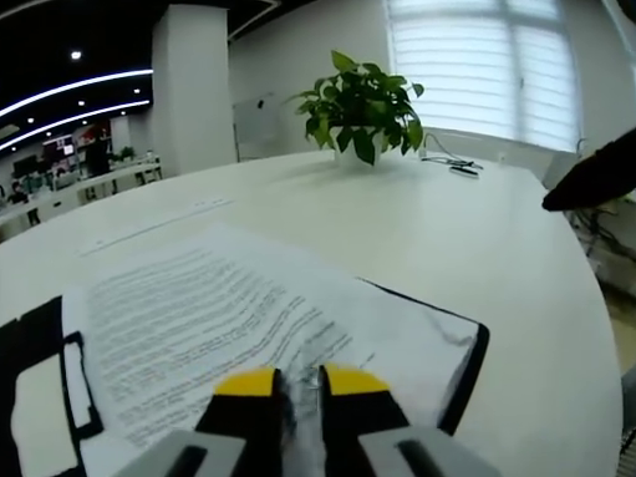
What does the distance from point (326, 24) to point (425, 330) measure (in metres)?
3.203

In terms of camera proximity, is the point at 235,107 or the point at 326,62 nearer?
the point at 326,62

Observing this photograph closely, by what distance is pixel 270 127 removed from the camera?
2.979 m

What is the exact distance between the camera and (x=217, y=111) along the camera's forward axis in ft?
8.126

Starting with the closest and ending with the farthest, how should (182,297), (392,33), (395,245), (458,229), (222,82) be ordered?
(182,297), (395,245), (458,229), (392,33), (222,82)

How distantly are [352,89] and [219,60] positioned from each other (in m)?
2.517

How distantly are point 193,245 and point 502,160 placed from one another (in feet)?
5.555

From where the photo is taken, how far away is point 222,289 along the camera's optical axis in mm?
182

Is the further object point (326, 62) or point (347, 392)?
point (326, 62)

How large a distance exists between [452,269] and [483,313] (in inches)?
2.54

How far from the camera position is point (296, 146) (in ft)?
9.703

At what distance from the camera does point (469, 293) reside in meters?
0.184

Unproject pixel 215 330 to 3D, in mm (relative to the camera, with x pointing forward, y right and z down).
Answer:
(142, -61, 55)

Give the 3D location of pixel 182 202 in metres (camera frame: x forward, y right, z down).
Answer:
(0.486, -0.278, -0.077)

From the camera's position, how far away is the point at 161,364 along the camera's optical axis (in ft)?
0.371

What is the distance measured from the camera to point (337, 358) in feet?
0.402

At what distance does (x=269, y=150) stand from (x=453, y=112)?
7.538 ft

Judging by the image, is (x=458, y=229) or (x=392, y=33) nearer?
(x=458, y=229)

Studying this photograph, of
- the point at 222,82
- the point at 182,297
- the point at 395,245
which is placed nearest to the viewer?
the point at 182,297

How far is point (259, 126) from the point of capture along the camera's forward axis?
3.069 metres

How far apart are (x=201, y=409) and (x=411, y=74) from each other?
256.4 cm

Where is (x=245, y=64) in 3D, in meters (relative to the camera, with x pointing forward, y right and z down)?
(3.157, -1.017, -2.605)

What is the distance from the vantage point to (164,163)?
245.5 centimetres
